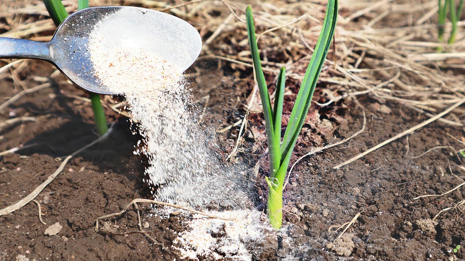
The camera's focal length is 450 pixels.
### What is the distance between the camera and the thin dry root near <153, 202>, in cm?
20 cm, roughly.

